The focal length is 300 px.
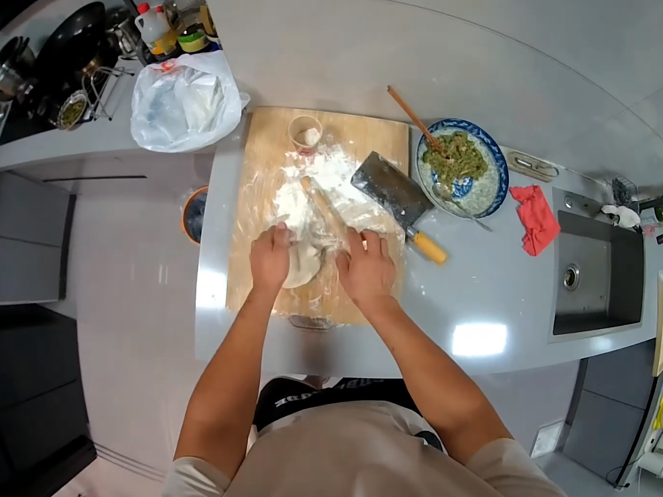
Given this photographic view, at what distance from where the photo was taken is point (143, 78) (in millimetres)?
540

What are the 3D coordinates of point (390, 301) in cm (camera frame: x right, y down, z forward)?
(9.9, 9.0, 49.5)

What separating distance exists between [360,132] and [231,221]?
34.7 centimetres

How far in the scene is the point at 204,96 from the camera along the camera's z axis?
0.542 metres

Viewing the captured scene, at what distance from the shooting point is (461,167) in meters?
0.620

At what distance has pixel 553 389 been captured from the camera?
1551mm

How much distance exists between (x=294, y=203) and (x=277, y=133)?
0.548 ft

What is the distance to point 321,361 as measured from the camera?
0.622 metres

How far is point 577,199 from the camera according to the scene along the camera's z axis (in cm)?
67.9

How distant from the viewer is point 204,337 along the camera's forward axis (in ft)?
1.892

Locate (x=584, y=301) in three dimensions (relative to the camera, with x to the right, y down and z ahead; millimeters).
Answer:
(1043, 223, 888)

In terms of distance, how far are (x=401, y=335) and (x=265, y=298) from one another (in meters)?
0.222

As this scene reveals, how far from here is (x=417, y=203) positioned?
2.020 feet

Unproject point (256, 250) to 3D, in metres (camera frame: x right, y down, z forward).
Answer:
(-0.133, 0.004, 0.518)

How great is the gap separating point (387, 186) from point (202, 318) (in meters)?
0.488

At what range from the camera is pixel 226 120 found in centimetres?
53.3

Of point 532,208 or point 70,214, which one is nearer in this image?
point 532,208

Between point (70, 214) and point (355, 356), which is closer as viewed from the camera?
point (355, 356)

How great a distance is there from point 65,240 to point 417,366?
6.479ft

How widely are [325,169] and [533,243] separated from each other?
554mm
